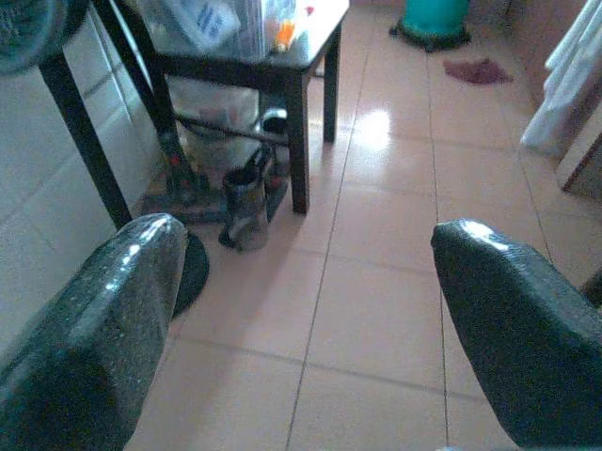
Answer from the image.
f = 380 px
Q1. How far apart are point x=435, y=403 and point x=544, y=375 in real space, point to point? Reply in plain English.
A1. The distance of point x=435, y=403 from point x=544, y=375 is about 77 cm.

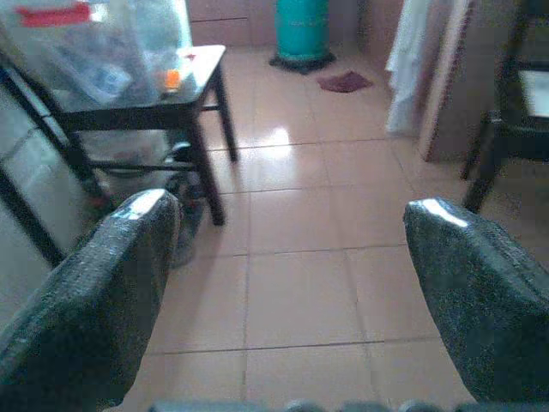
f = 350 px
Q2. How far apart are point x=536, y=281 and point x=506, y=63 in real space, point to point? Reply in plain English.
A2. The distance of point x=536, y=281 from point x=506, y=63 is about 102 cm.

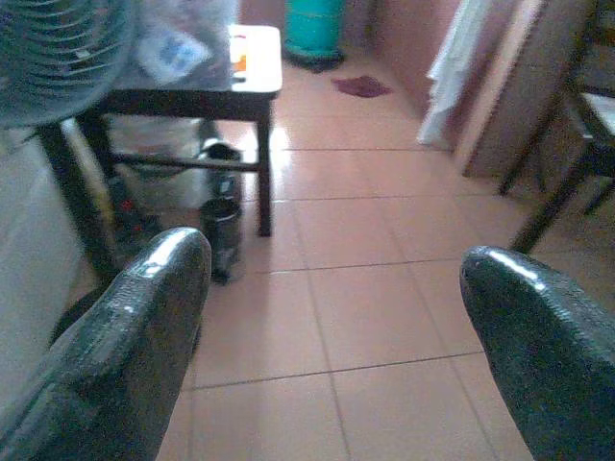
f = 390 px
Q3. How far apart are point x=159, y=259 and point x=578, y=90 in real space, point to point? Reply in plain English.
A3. The distance of point x=159, y=259 from point x=578, y=90 is about 118 cm.

